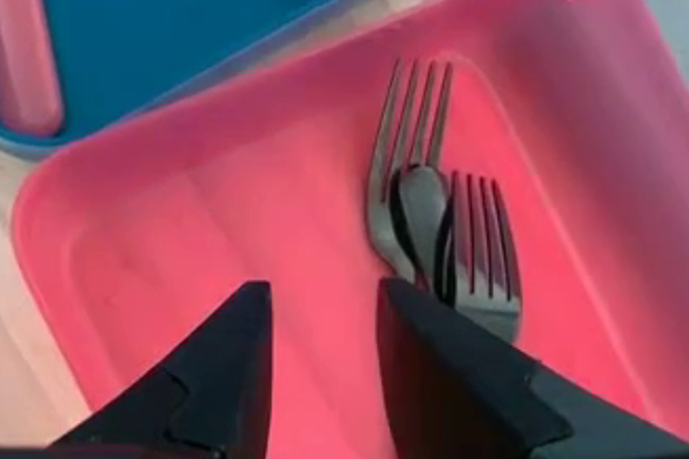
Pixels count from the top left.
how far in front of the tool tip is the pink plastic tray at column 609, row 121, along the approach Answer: 4.8in
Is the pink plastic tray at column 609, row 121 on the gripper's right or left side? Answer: right
